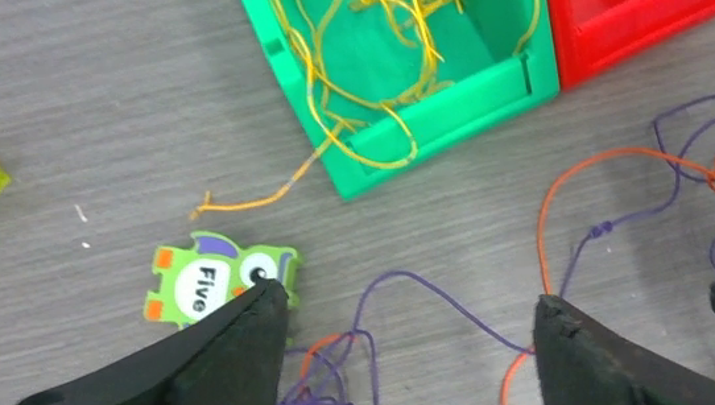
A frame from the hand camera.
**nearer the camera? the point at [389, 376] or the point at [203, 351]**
Going with the point at [203, 351].

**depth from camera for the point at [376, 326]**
Its depth is about 28.5 cm.

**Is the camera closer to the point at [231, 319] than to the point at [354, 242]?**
yes

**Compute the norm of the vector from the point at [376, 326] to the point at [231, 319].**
roughly 17.5 cm

